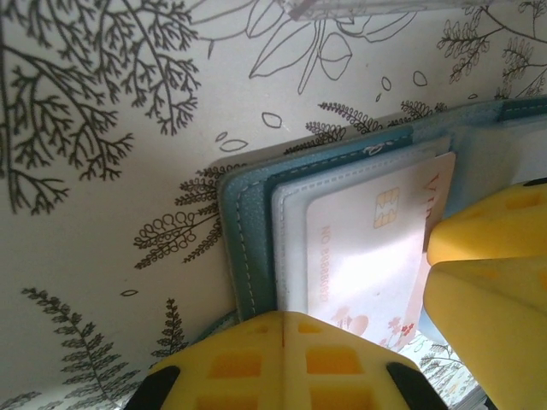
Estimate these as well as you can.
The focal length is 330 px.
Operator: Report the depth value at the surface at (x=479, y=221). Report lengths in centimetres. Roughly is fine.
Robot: about 10 cm
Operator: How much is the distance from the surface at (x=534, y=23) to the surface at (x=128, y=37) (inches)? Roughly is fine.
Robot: about 5 in
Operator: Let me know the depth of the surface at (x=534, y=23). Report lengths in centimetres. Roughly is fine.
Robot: about 11 cm
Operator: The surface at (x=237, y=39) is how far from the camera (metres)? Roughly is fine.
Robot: about 0.06 m
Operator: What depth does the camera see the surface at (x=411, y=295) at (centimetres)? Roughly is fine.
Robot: about 12 cm
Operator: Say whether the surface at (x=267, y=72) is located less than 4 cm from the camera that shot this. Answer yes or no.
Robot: no
